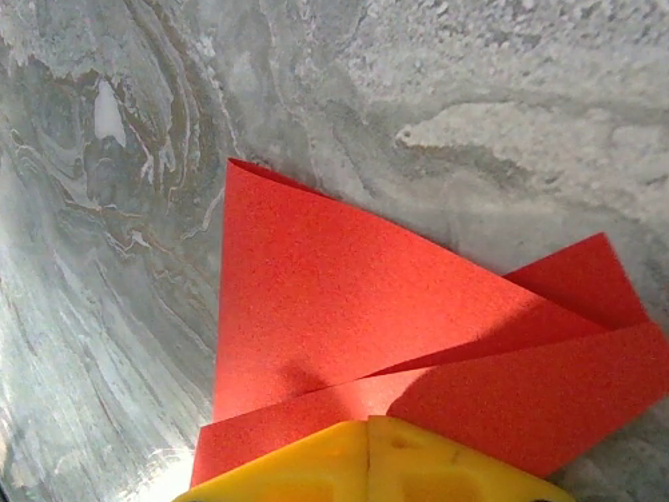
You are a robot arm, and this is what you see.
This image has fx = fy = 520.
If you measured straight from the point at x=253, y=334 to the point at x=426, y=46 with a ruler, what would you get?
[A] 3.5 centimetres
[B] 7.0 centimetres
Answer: [B] 7.0 centimetres
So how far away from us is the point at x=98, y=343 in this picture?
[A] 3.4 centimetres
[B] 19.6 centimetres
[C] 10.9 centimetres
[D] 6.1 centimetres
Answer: [B] 19.6 centimetres
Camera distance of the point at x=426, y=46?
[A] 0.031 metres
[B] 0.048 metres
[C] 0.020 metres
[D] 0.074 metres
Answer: [D] 0.074 metres
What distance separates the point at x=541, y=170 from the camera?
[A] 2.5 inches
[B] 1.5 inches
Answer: [A] 2.5 inches
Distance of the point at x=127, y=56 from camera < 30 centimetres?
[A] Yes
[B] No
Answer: [A] Yes
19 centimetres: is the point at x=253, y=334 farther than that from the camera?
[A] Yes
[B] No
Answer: [B] No
